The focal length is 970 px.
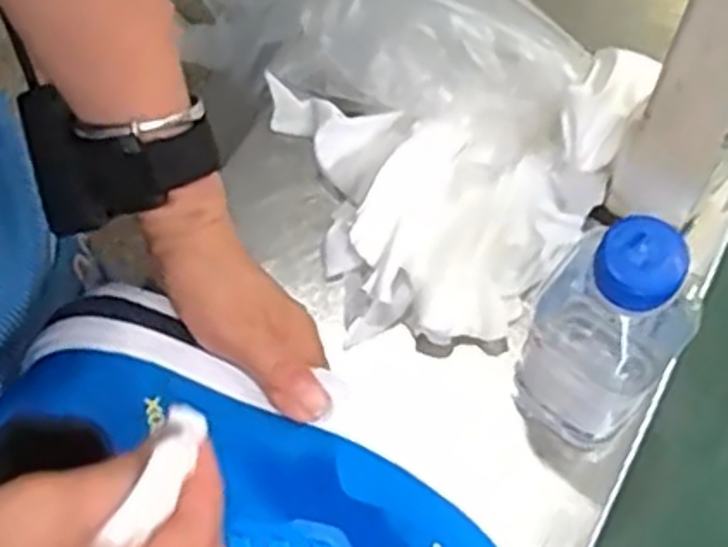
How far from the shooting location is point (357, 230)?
49.9 centimetres

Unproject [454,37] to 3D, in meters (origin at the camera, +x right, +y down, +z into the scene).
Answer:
(0.046, -0.120, 0.486)

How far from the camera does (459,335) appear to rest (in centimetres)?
49.4

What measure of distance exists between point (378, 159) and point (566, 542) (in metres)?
0.218

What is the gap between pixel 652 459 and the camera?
0.499 m

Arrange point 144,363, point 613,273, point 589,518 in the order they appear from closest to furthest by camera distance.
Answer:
point 613,273 → point 144,363 → point 589,518

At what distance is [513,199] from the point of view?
1.698ft

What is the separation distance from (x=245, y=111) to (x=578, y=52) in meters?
0.198

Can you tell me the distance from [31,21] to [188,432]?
6.85 inches

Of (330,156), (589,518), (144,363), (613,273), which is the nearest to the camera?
(613,273)

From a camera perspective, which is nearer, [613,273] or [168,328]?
[613,273]

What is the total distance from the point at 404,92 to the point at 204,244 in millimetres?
146

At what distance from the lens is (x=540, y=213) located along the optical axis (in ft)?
1.692

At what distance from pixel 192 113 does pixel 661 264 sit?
0.210 metres

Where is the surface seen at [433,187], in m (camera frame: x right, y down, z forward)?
(0.036, -0.045, 0.501)

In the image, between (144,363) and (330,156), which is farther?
(330,156)

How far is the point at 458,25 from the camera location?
47.7 centimetres

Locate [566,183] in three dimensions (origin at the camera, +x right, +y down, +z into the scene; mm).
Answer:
(107, -48, 511)

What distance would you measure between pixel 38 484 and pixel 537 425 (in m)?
0.254

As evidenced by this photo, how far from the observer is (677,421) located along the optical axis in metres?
0.504

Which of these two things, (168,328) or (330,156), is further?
(330,156)

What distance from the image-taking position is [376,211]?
498mm

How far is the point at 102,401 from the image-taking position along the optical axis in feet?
1.316
